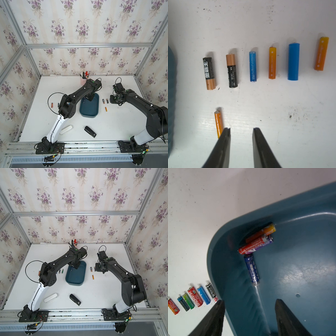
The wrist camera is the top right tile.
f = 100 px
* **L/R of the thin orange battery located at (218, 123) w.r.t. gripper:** Left.
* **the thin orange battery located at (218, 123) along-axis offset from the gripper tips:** 0.059 metres.
